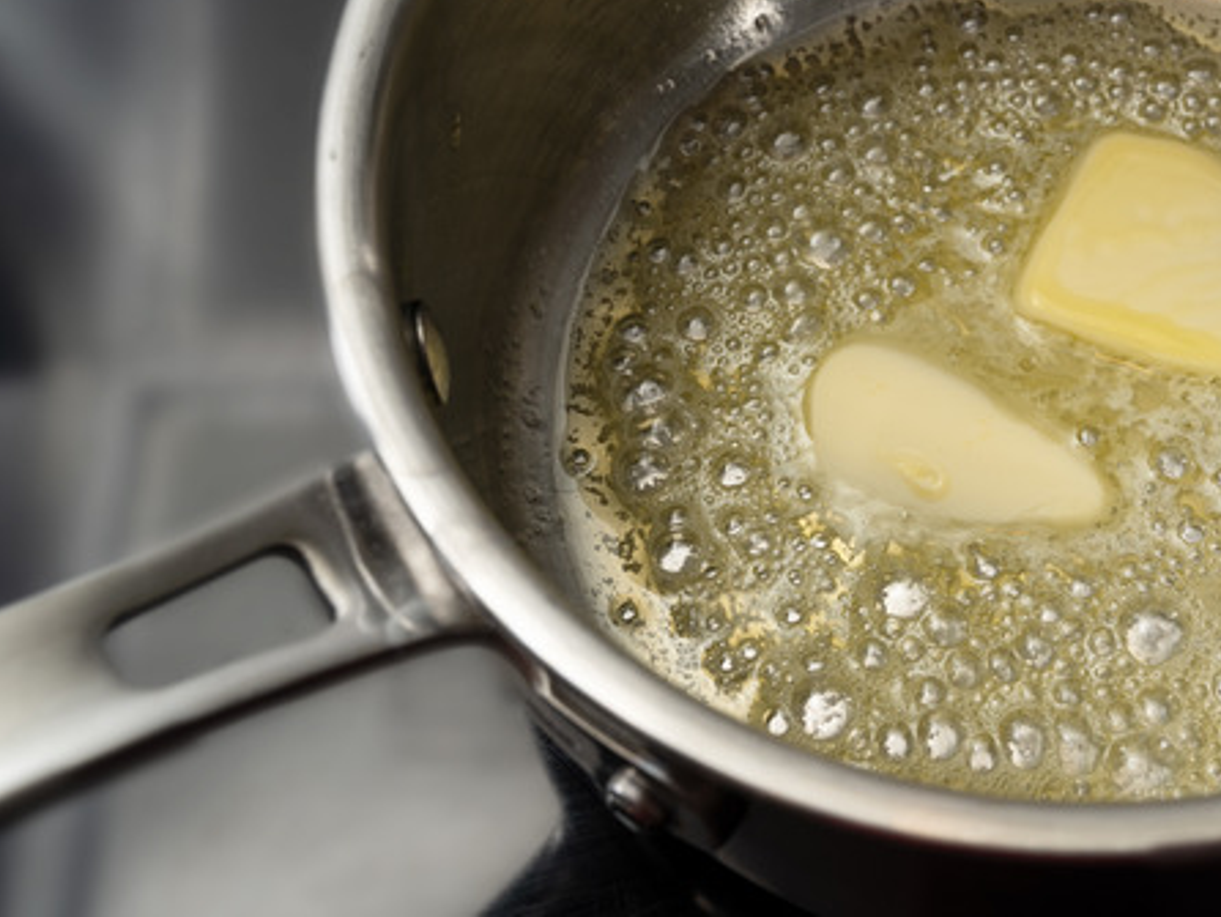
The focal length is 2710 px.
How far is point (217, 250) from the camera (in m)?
0.295
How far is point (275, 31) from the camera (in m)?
0.306
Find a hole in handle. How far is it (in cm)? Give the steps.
Pixel: (220, 622)
Endpoints: (110, 661), (316, 587)
Size in the image = √((316 - 110)² + (661 - 587)²) = 219 px
Physical size ≈ 2.1 cm
Depth = focal length × physical size / size in the image = 2710 × 2.1 / 219 = 26.0 cm
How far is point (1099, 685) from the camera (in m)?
0.257
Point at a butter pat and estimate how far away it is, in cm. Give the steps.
Pixel: (940, 444)
Endpoints: (808, 390), (1107, 510)
Size in the image = √((1107 - 808)² + (510 - 390)²) = 322 px
Physical size ≈ 3.2 cm
Depth = focal length × physical size / size in the image = 2710 × 3.2 / 322 = 26.9 cm
